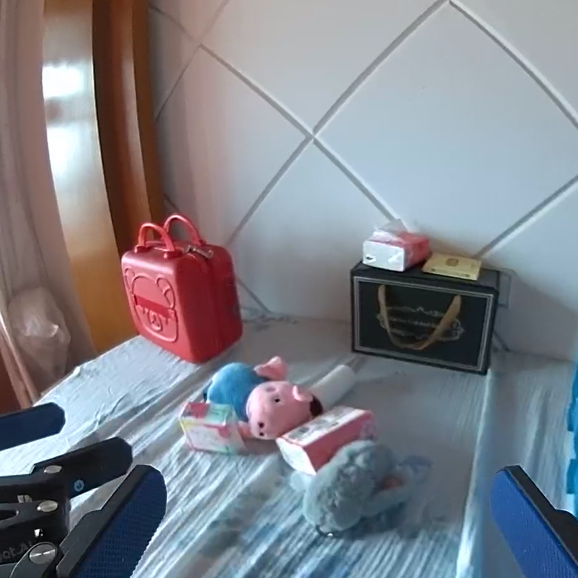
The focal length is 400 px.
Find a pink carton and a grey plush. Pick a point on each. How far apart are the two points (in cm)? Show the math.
Pink carton: at (327, 436), depth ≈ 51.7 cm
Grey plush: at (353, 486), depth ≈ 44.6 cm
Difference across the image ≈ 5.5 cm
Depth difference = 51.7 - 44.6 = 7.1 cm
Total distance = sqrt(difference across the image^2 + depth difference^2) = sqrt(5.5^2 + 7.1^2) = 9.0 cm
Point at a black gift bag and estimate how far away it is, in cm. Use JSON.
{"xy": [423, 320], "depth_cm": 73.0}
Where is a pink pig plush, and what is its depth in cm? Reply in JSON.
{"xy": [266, 396], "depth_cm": 58.4}
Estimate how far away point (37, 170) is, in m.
1.32
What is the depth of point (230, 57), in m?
0.74
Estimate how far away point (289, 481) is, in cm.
53.4
